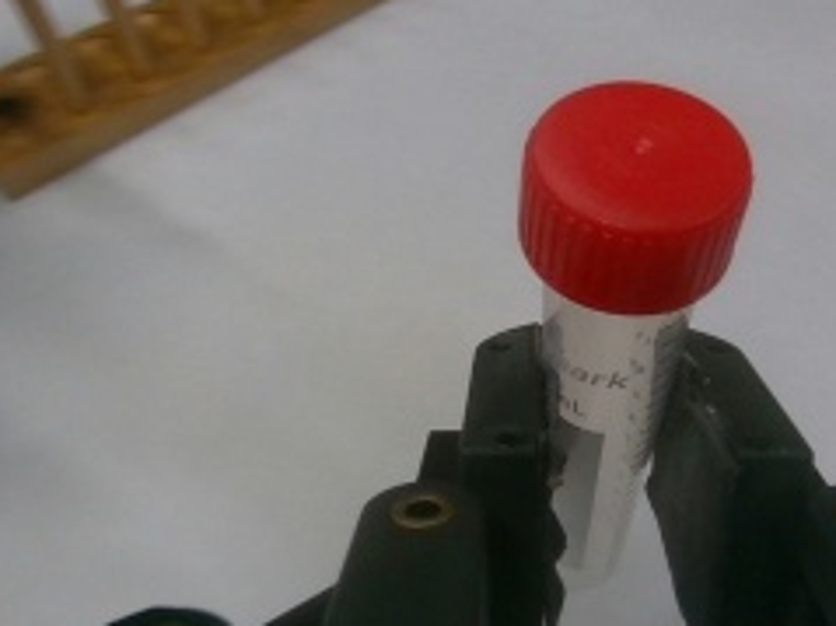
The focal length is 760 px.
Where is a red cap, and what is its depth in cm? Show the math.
Position in the image: (638, 176)
Endpoints: (622, 313), (647, 84)
Apparent size = √((647 - 622)² + (313 - 84)²) = 230 px
True size ≈ 2.2 cm
Distance = focal length · true size / apparent size = 760 · 2.2 / 230 = 7.3 cm
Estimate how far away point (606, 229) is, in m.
0.064
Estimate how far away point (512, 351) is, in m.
0.096
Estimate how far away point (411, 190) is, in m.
0.310
